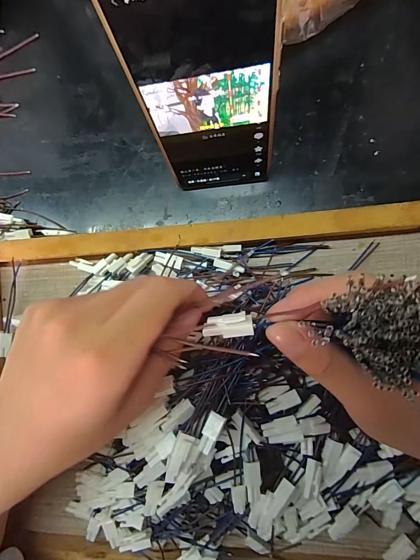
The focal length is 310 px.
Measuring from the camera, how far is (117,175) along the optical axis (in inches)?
11.39

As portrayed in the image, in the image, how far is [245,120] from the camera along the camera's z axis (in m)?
0.201

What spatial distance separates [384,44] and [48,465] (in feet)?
1.256

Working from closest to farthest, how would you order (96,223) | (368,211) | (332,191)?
(368,211), (332,191), (96,223)

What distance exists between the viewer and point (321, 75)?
0.268 m

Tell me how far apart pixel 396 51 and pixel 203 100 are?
0.192 meters

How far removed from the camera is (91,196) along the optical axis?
0.293m

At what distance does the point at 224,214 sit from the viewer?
0.275 m

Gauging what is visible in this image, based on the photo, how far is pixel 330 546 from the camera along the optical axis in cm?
25.4

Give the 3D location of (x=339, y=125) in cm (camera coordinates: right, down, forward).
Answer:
(10.8, -13.0, 26.4)

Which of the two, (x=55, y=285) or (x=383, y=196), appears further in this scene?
(x=55, y=285)

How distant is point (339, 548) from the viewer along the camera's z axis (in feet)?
0.826

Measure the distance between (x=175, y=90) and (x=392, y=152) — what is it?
18.6 cm

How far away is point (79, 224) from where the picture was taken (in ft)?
0.967

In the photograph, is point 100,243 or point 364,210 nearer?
point 364,210

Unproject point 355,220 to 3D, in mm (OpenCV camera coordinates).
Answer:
(110, -46, 237)

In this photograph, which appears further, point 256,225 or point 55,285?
point 55,285

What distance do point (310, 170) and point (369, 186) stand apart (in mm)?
50

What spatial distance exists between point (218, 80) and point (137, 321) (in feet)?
0.450

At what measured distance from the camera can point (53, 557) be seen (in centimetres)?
27.0

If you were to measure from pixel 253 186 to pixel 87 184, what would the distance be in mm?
158

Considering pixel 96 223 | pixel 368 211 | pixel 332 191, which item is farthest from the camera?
pixel 96 223

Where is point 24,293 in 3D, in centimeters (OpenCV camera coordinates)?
(-18.4, 1.3, 29.8)
